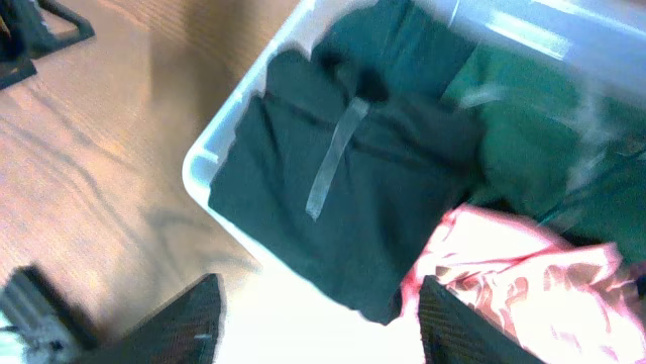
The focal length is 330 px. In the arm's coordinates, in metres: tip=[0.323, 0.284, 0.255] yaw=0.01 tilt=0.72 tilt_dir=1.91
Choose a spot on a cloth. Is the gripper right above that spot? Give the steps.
Cloth: at (353, 249)
Where the gripper would land: (373, 279)
Gap right in the picture ≈ -0.013 m
Gap up in the picture ≈ 0.019 m
Picture right, in the arm's axes = (cos(yaw), sin(yaw)) = (cos(0.01), sin(0.01)) = (1.000, 0.010)
Picture up, in the arm's axes = (-sin(yaw), cos(yaw)) = (-0.010, 1.000)
Move = gap right · picture right + gap up · picture up = -0.013 · (1.000, 0.010) + 0.019 · (-0.010, 1.000) = (-0.013, 0.019) m
Target = tip + move = (0.323, 0.284) + (-0.013, 0.019) = (0.310, 0.303) m
Length of the move = √((-0.013)² + 0.019²) = 0.023 m
Lined up (within 0.02 m)? 0.023 ≥ 0.02, so no
